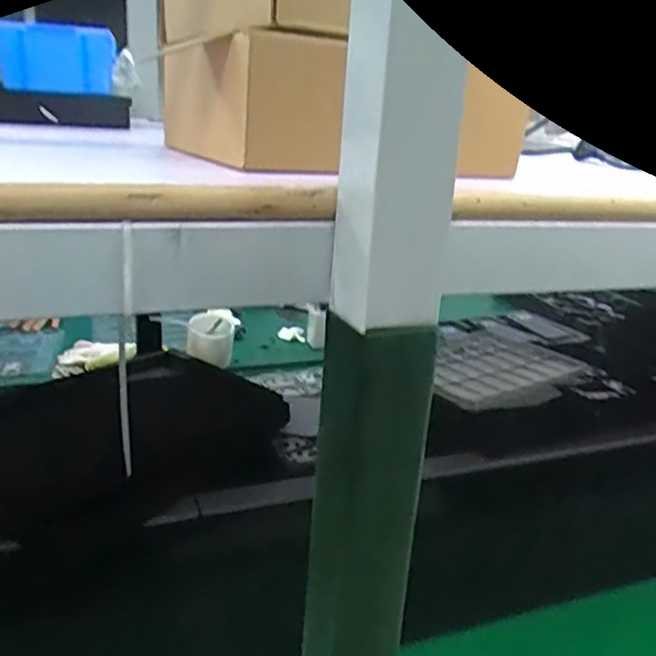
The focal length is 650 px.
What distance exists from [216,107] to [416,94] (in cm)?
17.3

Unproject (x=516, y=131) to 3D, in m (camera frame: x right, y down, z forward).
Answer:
(0.128, -0.133, 0.443)

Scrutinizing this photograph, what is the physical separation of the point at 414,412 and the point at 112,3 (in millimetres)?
1050

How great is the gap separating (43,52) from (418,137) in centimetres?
64.4

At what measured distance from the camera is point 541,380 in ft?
3.79

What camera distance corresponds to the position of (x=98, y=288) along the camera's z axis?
0.29m

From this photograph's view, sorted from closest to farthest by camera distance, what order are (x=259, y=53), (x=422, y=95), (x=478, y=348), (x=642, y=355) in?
(x=422, y=95) → (x=259, y=53) → (x=478, y=348) → (x=642, y=355)

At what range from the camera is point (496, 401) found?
1.07 metres

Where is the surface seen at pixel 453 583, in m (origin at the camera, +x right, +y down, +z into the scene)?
(0.297, 0.603, 1.537)

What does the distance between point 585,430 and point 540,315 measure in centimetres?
65.7

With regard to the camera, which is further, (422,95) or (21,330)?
(21,330)

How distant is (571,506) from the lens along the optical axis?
1597 mm

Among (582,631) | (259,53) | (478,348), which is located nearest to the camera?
(259,53)

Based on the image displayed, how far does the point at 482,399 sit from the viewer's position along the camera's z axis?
1056 mm

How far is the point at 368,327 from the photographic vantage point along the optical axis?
0.974 ft

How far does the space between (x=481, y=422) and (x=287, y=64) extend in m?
0.88

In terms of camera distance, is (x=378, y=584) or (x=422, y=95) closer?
(x=422, y=95)

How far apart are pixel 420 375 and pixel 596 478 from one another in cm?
147.0

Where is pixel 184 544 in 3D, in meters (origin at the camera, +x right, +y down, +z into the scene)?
(-0.183, 0.276, 0.830)

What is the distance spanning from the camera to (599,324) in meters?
1.68

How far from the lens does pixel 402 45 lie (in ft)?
0.86

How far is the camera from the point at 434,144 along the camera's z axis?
281mm
